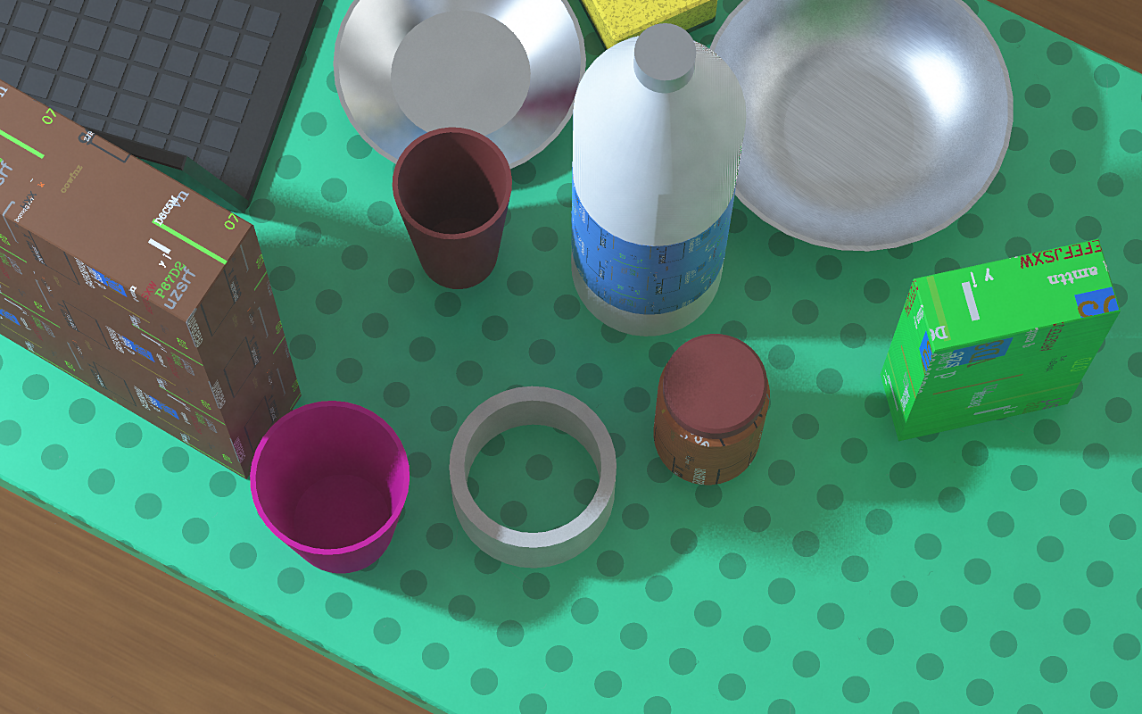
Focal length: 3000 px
The cup seen at (453,201) is less than 10 feet from camera, true? Format: JSON
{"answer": true}
Hey, which is nearer the camera, point (41,56) or the bottle seen at (654,180)? Format: JSON
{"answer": "bottle seen at (654,180)"}
Quick one: depth of the plate seen at (459,70) in feet? Format: JSON
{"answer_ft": 5.8}
How far off is point (305,48) from whoever took this picture in feet? Format: JSON
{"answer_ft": 5.8}
Any idea how far point (701,259) is from the box seen at (997,338) in feet? Format: JSON
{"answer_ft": 0.6}
Depth estimate for the box seen at (997,338), please. I need it in feet. Format: JSON
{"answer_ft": 5.1}
